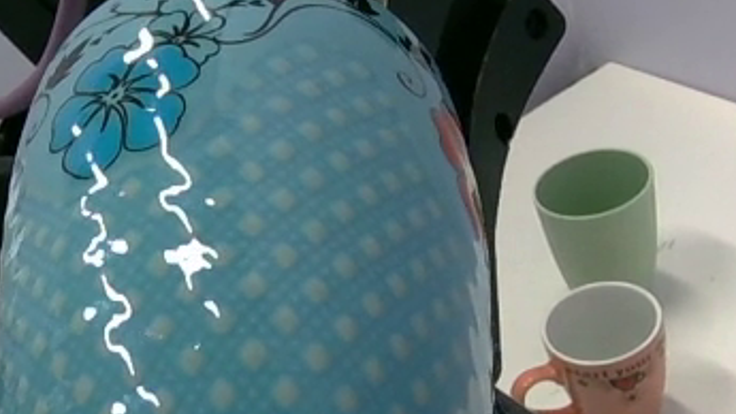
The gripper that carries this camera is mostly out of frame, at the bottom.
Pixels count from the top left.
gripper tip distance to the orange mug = 42.3 cm.
